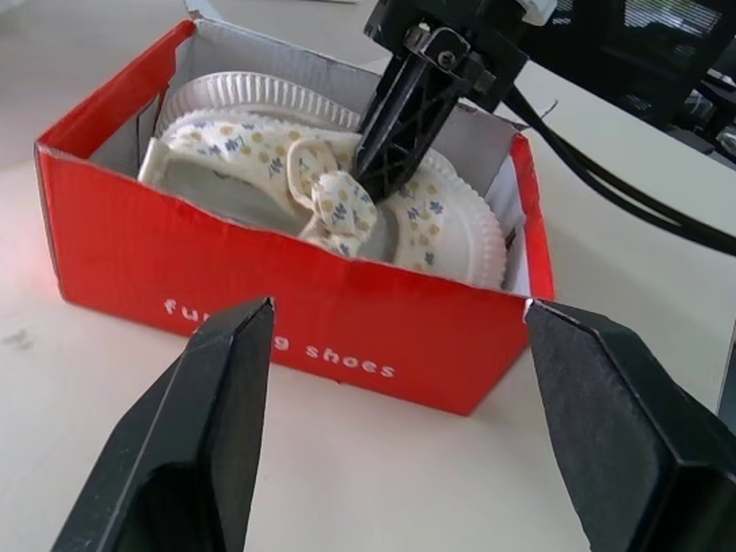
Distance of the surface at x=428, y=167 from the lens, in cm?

25.9 cm

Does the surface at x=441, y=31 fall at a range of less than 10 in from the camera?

yes

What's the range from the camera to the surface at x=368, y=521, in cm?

18.2 cm

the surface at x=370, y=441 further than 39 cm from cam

no

